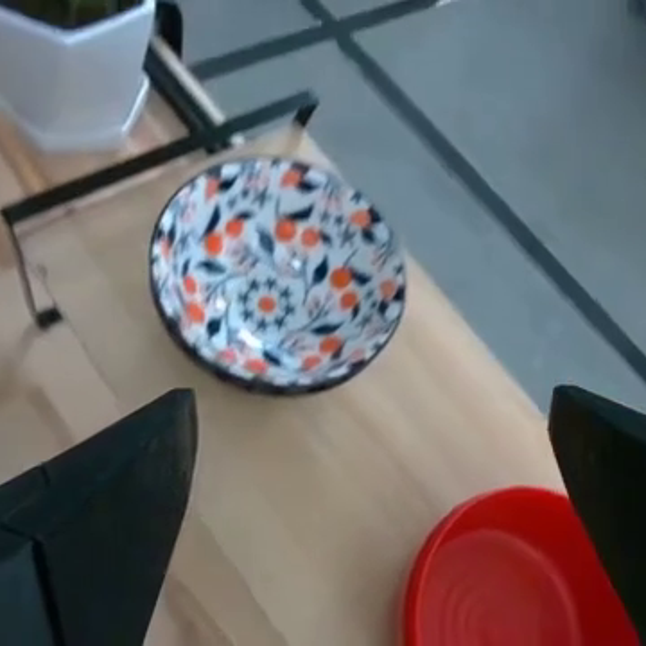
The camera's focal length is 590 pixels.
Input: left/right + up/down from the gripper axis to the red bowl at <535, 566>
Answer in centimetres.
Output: right 9.1 / down 16.4
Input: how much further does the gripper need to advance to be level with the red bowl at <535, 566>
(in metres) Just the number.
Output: 0.137
